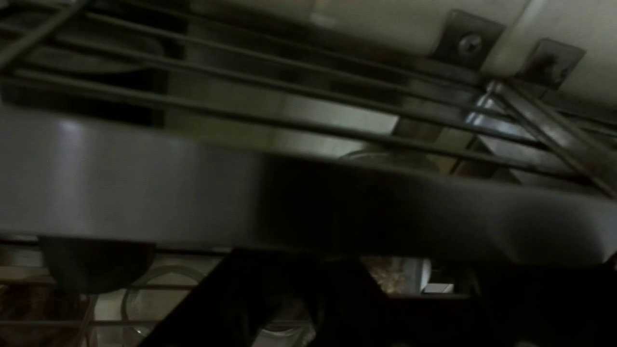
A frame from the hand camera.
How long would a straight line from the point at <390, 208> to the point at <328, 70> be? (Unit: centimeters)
6.5 cm
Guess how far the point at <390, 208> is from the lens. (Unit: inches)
2.8 in
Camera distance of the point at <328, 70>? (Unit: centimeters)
12.0 cm
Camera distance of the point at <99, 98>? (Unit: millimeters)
70 mm
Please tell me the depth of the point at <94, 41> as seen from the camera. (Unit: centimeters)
8.7 cm
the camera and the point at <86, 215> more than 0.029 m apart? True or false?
True
